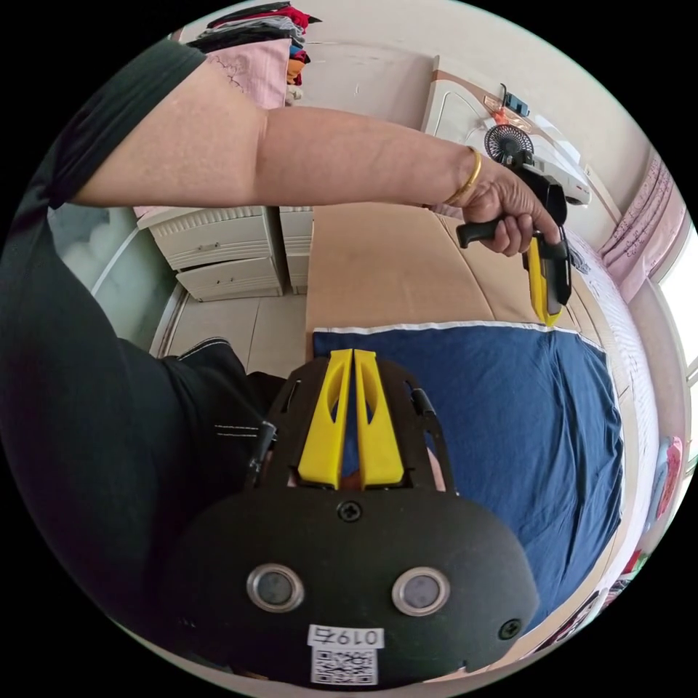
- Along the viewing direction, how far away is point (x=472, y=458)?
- 22.9 cm
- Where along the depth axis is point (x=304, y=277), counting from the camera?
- 119.8 cm
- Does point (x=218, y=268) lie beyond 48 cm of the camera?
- Yes
